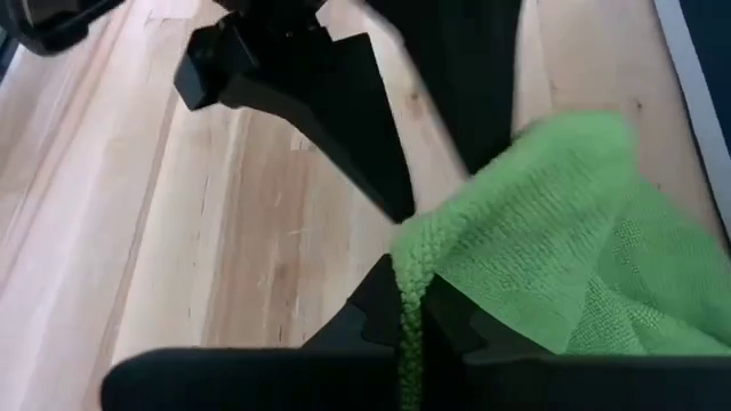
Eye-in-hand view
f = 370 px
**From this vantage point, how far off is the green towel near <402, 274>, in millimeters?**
approximately 88mm

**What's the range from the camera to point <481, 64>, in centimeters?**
approximately 9.0cm

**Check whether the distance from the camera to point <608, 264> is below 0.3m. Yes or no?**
yes

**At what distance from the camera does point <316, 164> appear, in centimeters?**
approximately 24.5cm

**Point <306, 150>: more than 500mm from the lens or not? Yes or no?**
no

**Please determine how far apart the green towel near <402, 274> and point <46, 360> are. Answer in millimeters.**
approximately 238mm

